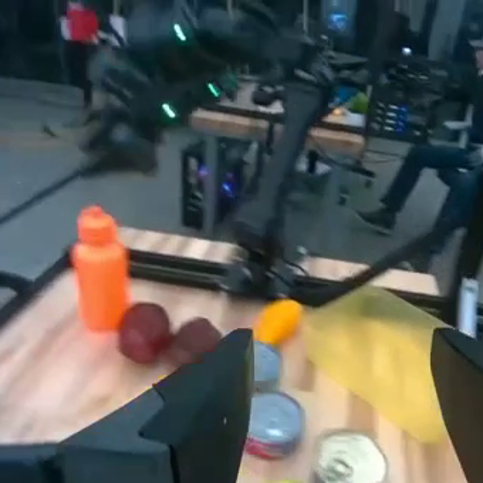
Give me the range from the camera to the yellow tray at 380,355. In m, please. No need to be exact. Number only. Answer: 0.77
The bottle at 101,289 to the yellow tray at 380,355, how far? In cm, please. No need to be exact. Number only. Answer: 45
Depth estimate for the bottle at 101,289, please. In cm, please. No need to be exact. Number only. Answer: 70
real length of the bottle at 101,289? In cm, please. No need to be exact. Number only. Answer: 20
